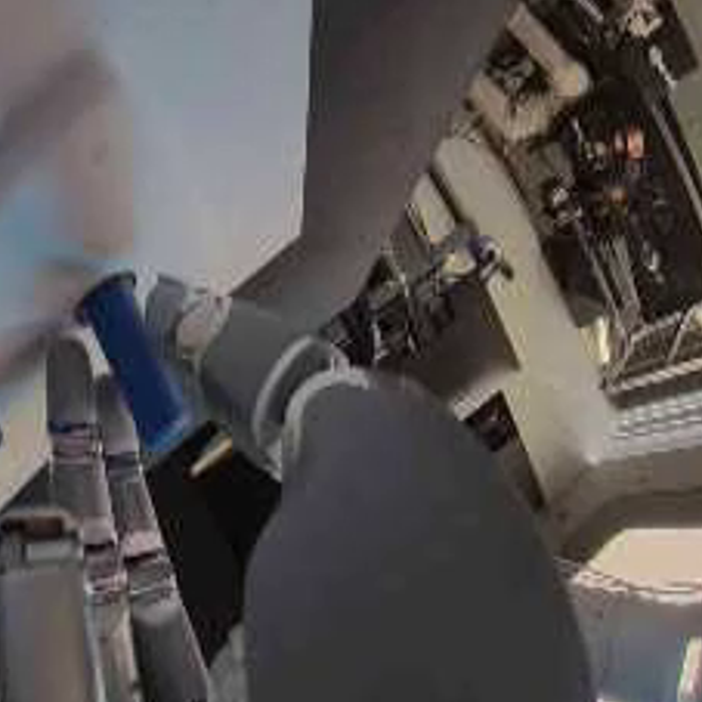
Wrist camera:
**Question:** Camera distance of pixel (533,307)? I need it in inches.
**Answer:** ~131.8 inches.

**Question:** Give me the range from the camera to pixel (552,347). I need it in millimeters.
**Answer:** ~3341 millimeters.

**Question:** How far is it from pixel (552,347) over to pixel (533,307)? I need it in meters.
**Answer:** ~0.291 meters.

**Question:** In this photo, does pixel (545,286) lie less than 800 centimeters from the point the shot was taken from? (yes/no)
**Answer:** Yes.

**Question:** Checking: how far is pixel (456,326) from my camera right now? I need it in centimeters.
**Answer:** ~163.1 centimeters.

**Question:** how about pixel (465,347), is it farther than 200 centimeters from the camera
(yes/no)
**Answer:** No.

